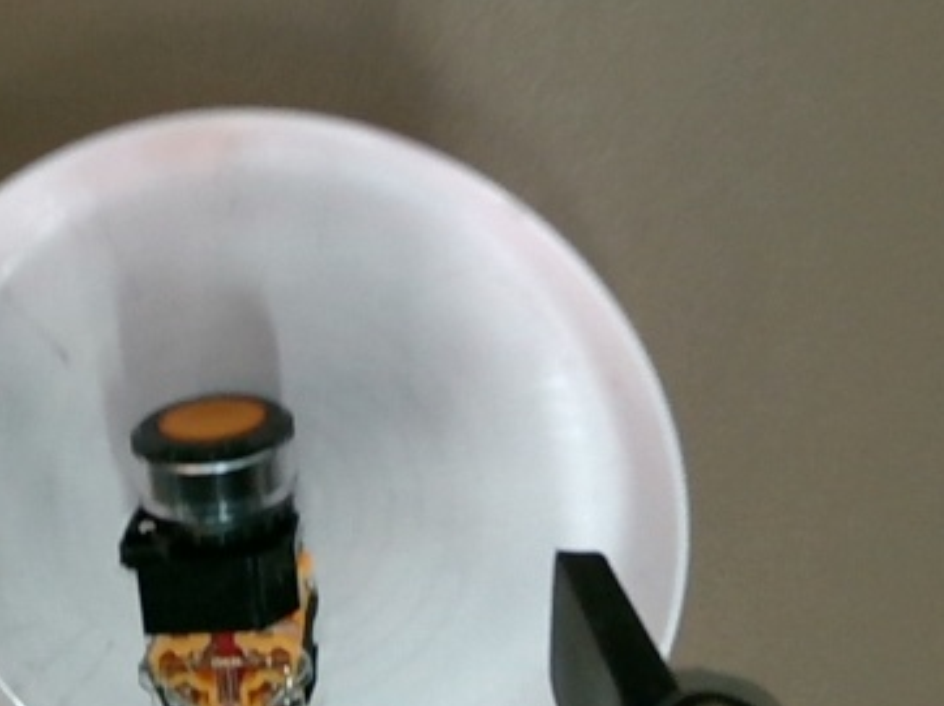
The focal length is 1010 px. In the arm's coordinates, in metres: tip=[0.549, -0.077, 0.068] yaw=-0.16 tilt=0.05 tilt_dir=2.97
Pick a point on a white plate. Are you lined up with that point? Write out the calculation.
White plate: pixel (311, 261)
Going straight down, the gripper lands at: (290, 473)
Gap right in the image ~ 0.003 m
Gap up in the image ~ 0.041 m
Image right, in the arm's axes = (cos(yaw), sin(yaw)) = (cos(-0.16), sin(-0.16)) = (0.987, -0.159)
Image up, in the arm's axes = (-sin(yaw), cos(yaw)) = (0.159, 0.987)
Move = gap right * image right + gap up * image up = 0.003 * (0.987, -0.159) + 0.041 * (0.159, 0.987) = (0.009, 0.040) m
New position = tip + move = (0.549, -0.077) + (0.009, 0.040) = (0.558, -0.037) m
Distance to move = sqrt(0.009**2 + 0.040**2) = 0.041 m
Lined up (within 0.02 m)? 0.041 >= 0.02, so no
